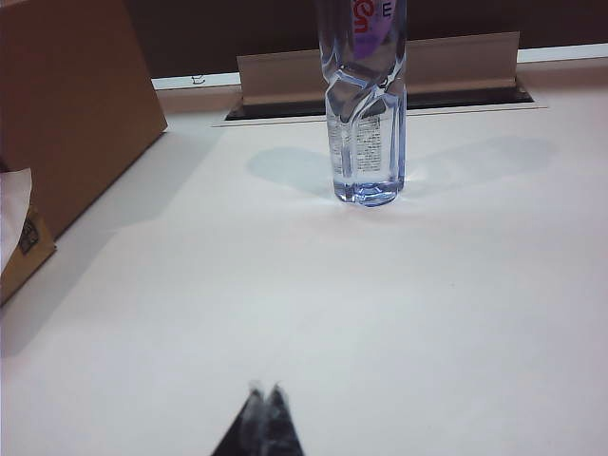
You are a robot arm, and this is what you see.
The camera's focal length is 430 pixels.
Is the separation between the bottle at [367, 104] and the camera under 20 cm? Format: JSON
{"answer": false}
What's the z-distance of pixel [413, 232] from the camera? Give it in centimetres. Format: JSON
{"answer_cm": 32.9}
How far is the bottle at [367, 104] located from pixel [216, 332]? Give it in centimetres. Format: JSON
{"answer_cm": 19.0}
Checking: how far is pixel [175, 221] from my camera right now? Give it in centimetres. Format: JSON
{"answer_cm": 38.3}
